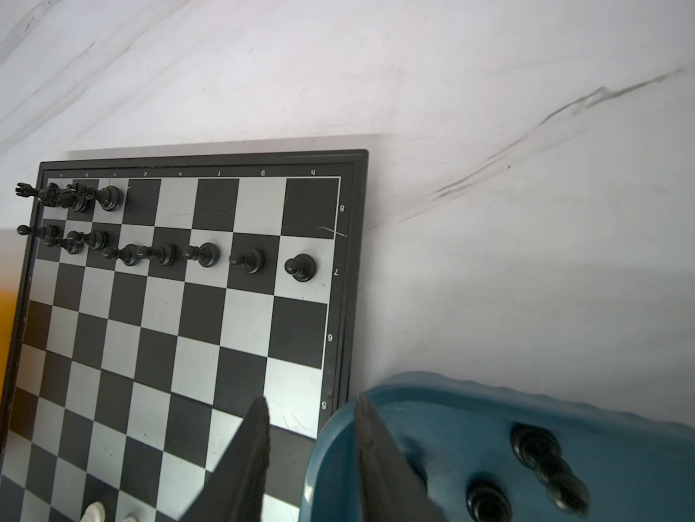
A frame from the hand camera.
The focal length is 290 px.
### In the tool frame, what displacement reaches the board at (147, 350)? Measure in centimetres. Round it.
Left by 12 cm; down by 7 cm; forward by 10 cm

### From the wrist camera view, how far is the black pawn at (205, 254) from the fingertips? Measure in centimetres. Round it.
Approx. 13 cm

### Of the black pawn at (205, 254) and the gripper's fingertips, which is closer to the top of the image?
The black pawn at (205, 254)

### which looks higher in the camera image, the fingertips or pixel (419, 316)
Pixel (419, 316)

